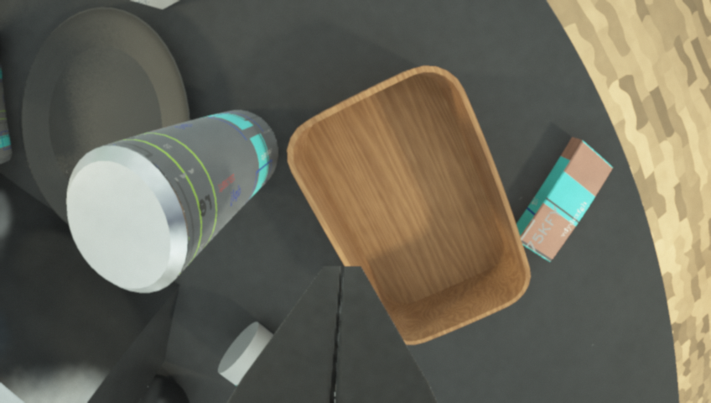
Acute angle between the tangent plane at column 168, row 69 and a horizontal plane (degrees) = 22
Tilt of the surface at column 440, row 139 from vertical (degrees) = 90
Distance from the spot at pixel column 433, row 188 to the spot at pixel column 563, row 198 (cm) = 8.9
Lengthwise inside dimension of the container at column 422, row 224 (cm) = 14.3
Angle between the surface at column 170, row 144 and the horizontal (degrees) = 90
